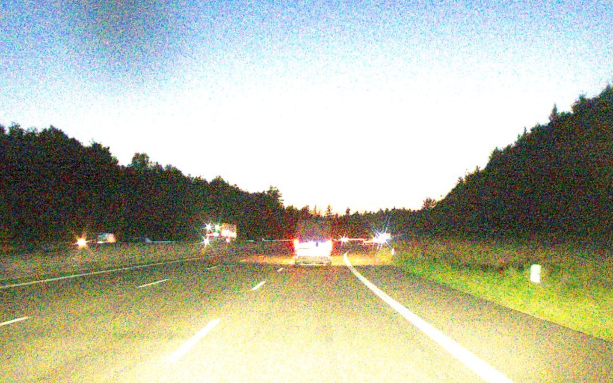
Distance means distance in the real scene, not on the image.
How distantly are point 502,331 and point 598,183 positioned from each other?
92.2 ft

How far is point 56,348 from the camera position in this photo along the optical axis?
44.3 feet

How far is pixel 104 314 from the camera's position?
19218mm

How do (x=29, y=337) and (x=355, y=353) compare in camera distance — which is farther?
(x=29, y=337)

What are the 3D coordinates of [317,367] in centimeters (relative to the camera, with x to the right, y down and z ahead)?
(14, 206, 1187)

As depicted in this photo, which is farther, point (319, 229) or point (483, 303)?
point (319, 229)

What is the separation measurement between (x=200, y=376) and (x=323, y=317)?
28.1 ft

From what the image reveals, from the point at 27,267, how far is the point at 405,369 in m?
26.2

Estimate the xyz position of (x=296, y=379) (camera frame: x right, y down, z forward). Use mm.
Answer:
(-117, 2000, 10752)

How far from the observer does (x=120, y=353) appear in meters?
13.0

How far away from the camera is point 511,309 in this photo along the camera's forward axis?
22228 millimetres

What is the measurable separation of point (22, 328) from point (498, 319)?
358 inches

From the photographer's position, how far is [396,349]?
1384 centimetres

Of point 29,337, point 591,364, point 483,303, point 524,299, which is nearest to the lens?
point 591,364

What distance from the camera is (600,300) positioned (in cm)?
1792

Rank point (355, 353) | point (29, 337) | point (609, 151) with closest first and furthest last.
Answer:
point (355, 353), point (29, 337), point (609, 151)

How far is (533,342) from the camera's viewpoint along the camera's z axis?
15.1 meters

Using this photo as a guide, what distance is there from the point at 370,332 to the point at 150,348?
4255 millimetres

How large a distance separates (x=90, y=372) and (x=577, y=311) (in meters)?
10.8

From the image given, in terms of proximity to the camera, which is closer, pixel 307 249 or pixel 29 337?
pixel 29 337

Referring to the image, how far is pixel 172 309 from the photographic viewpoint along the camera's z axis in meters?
20.9

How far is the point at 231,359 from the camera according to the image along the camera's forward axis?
41.1ft

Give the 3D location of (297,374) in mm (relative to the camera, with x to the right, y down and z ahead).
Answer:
(-102, 2015, 11165)
